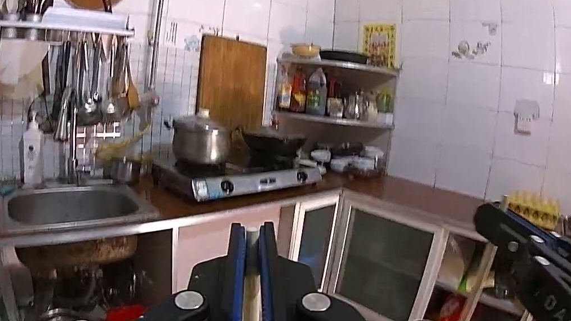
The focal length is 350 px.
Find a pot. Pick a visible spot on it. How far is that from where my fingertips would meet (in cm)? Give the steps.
Where the fingertips would meet: at (250, 239), depth ≈ 13.1 cm
Pot: at (202, 141), depth ≈ 132.5 cm
Forward = object depth - fingertip depth = 132.5 - 13.1 = 119.4 cm
Right of the fingertips ≈ -18.5 cm
Down from the fingertips ≈ -5.9 cm
Straight-line distance = √(forward² + right² + down²) = √(119.4² + (-18.5)² + (-5.9)²) = 121.0 cm
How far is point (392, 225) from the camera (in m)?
1.469
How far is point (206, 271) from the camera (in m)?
0.094
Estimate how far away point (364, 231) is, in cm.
159.4
